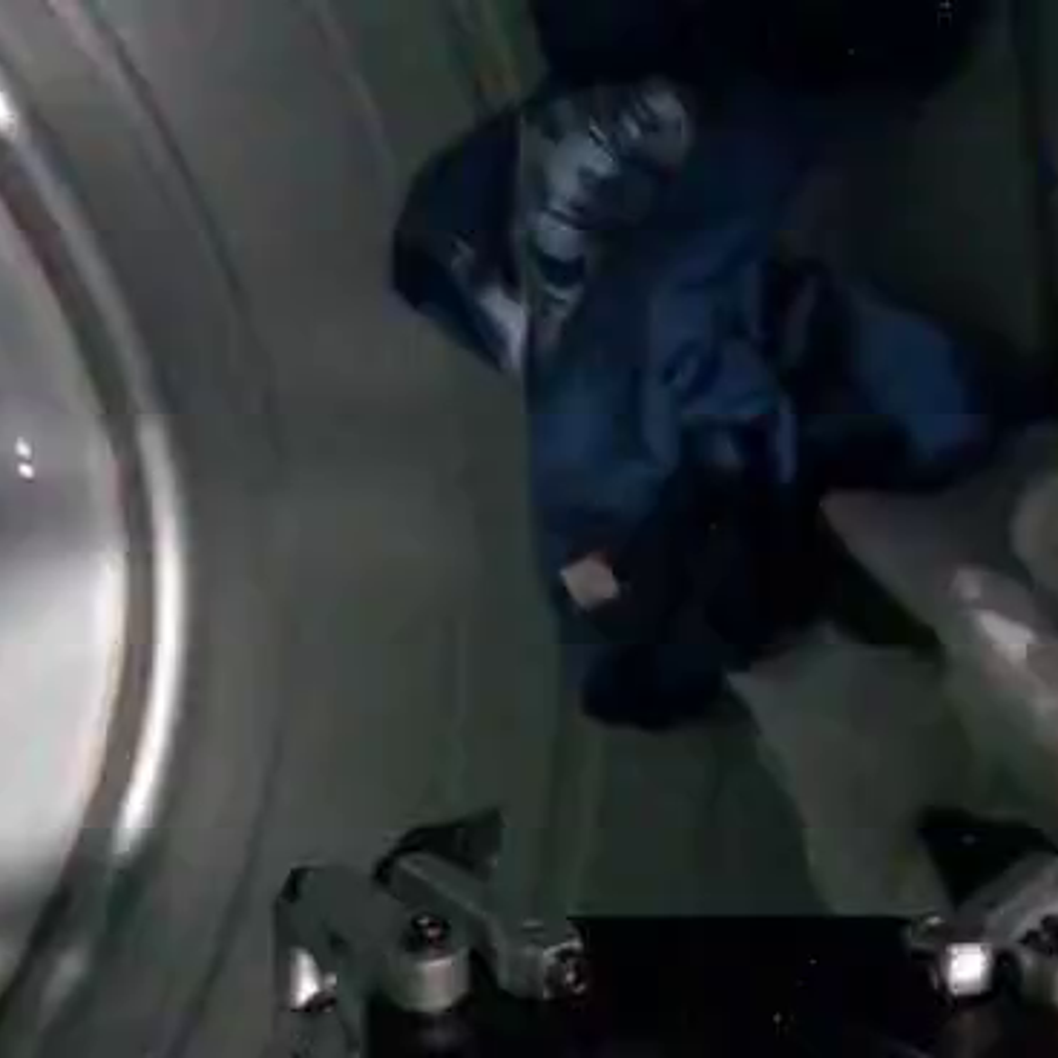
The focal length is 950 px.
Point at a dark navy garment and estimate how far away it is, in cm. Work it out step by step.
Location: (731, 386)
Opposite edges: (584, 103), (813, 611)
Size in the image = sqrt((813 - 584)**2 + (611 - 103)**2) = 557 px
Physical size ~ 13.7 cm
Distance from the camera = focal length * physical size / size in the image = 950 * 13.7 / 557 = 23.4 cm
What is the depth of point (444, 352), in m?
0.330
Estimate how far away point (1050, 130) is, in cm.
22.7
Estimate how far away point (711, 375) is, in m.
0.222
